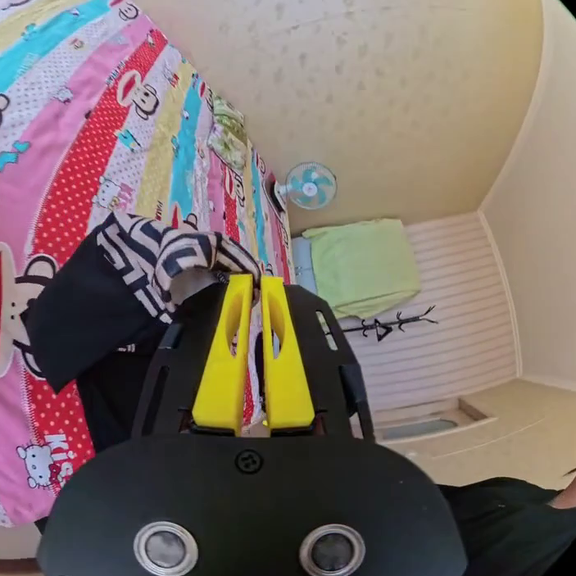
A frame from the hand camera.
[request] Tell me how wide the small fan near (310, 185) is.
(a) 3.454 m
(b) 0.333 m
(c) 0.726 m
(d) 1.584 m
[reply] b
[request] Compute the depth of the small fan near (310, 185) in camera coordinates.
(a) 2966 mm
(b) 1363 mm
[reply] b
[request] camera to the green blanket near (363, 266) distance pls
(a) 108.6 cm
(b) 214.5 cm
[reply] b
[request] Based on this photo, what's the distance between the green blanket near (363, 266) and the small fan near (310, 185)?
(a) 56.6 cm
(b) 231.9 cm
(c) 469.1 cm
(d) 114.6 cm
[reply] d
